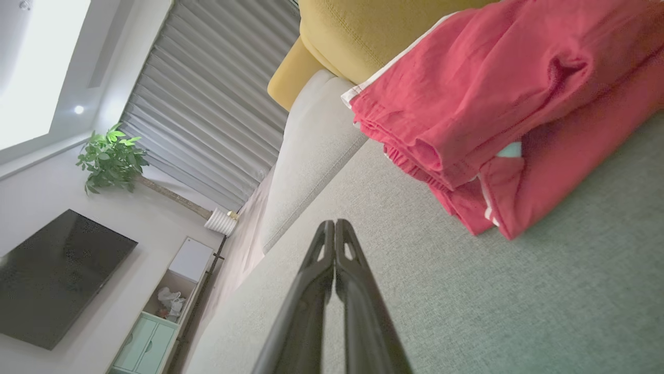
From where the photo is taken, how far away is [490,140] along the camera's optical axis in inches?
5.66

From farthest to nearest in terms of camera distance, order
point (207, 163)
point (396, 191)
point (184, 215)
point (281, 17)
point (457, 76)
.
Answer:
1. point (207, 163)
2. point (184, 215)
3. point (281, 17)
4. point (396, 191)
5. point (457, 76)

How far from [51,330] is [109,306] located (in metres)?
0.45

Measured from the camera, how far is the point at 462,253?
7.11 inches

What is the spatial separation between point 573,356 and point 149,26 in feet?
14.46

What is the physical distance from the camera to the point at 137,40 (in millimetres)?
3090

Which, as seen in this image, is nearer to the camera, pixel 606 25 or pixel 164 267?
pixel 606 25

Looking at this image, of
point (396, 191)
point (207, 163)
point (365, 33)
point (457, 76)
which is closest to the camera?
point (457, 76)

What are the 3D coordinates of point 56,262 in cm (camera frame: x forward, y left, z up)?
(213.4, 242.2, -47.6)

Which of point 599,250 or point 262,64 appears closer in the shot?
point 599,250

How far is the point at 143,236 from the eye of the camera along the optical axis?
2930 millimetres

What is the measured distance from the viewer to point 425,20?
0.45 metres

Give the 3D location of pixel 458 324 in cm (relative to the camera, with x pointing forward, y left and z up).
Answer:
(16.1, -8.0, -7.4)

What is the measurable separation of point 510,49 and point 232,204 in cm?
462.1

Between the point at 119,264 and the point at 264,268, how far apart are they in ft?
9.27

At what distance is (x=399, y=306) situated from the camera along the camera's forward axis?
0.655 feet

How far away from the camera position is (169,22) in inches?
120.90

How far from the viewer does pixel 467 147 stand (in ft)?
0.47

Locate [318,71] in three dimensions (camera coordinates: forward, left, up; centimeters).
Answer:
(244.0, 13.1, 130.4)

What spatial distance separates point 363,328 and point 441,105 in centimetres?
16.7

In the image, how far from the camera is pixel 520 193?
149 millimetres

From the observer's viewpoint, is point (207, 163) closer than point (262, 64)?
No

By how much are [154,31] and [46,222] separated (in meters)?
2.50
